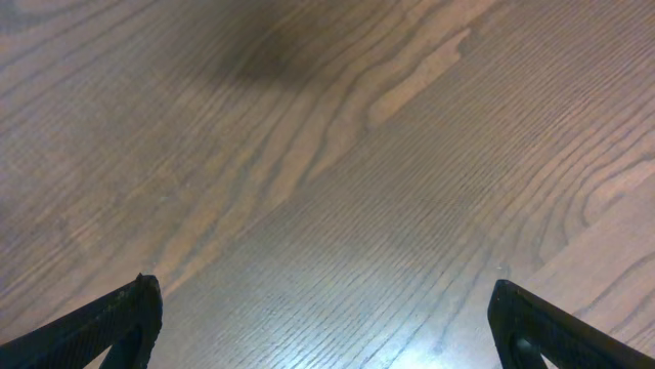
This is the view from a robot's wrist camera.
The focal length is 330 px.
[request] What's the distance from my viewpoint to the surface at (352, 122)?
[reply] 11.1 in from the camera.
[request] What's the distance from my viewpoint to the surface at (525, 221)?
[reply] 11.0 in from the camera.
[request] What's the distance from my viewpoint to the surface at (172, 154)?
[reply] 11.0 in from the camera.
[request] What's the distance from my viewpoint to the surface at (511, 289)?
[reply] 3.4 in from the camera.
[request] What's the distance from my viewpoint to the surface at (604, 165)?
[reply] 11.2 in from the camera.
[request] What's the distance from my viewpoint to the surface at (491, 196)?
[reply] 11.1 in from the camera.
